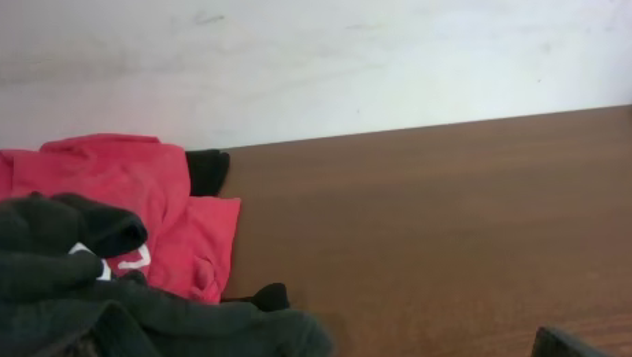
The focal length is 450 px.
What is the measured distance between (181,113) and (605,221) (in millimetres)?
502

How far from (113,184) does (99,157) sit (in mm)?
94

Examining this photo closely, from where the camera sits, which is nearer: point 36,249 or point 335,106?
point 36,249

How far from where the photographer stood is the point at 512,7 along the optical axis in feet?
1.910

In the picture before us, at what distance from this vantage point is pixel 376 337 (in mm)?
310

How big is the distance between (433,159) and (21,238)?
1.413ft

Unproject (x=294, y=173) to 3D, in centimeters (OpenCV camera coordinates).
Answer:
(-2.6, -0.5, 53.9)

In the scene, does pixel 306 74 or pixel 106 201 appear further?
pixel 306 74

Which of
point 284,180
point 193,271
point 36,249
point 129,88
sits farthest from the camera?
point 129,88

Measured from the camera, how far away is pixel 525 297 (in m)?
0.334

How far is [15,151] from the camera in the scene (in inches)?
22.78

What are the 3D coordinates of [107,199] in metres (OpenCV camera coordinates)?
(-0.210, 0.022, 0.448)

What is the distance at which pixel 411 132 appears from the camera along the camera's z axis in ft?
2.055

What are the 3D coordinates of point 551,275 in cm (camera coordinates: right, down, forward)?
(19.0, 7.8, 35.4)

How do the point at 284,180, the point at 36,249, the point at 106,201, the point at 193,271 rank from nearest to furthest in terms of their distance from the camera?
the point at 36,249
the point at 193,271
the point at 106,201
the point at 284,180

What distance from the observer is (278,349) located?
278mm

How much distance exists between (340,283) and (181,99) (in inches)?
13.84

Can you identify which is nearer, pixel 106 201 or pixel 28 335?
pixel 28 335

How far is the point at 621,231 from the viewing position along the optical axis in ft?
1.310

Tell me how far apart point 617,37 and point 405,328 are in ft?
1.833

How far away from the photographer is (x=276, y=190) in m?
0.507

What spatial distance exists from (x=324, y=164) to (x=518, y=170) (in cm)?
22.8

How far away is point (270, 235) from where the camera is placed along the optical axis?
430 millimetres
